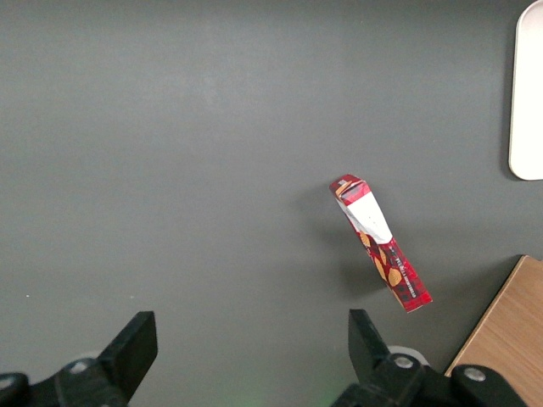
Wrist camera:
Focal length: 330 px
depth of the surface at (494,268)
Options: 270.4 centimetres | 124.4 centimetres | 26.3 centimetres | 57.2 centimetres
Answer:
57.2 centimetres
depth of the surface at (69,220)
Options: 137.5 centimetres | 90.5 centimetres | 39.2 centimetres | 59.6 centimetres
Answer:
59.6 centimetres
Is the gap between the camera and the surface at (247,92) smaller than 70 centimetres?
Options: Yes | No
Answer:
Yes
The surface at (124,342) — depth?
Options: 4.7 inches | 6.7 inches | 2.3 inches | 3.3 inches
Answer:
4.7 inches
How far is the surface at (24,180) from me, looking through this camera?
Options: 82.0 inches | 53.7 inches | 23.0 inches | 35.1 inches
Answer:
23.0 inches
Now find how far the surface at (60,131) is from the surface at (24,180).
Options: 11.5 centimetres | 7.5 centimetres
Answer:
11.5 centimetres
